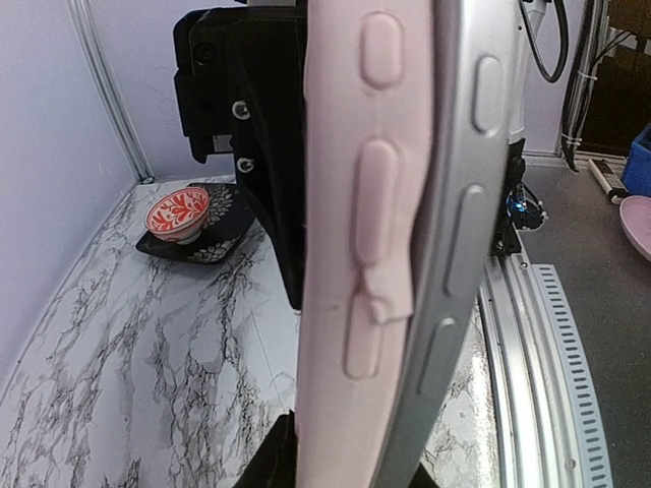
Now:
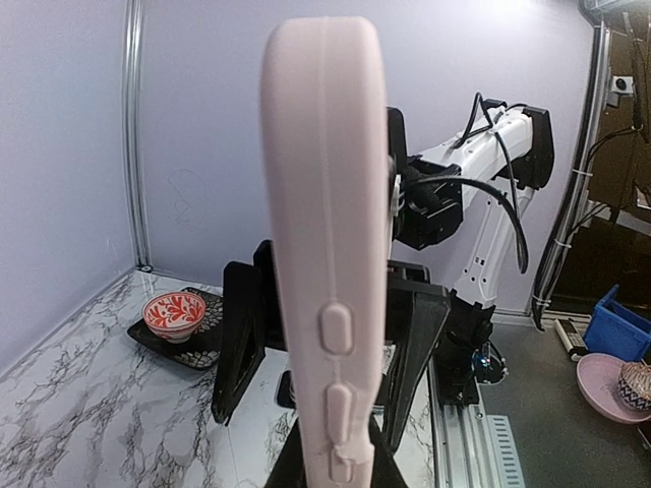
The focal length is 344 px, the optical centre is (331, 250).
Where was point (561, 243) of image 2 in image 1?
[586, 75]
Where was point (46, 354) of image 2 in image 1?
[65, 299]
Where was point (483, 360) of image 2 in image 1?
[519, 204]
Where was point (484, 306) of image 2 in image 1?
[512, 140]
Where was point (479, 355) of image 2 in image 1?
[514, 199]
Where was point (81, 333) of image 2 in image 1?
[95, 266]
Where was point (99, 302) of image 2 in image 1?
[106, 228]
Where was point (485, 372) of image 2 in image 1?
[523, 217]
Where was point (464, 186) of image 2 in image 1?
out of view
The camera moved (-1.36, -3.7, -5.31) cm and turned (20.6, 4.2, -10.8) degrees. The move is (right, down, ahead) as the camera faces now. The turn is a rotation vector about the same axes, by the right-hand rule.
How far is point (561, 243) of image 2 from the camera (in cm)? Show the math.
Match in image 1: (586, 75)
Lens distortion: too large to triangulate
Depth ~ 64.4 cm
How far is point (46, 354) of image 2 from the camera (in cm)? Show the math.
Match in image 1: (65, 299)
Lens distortion: too large to triangulate
Depth ~ 45.9 cm
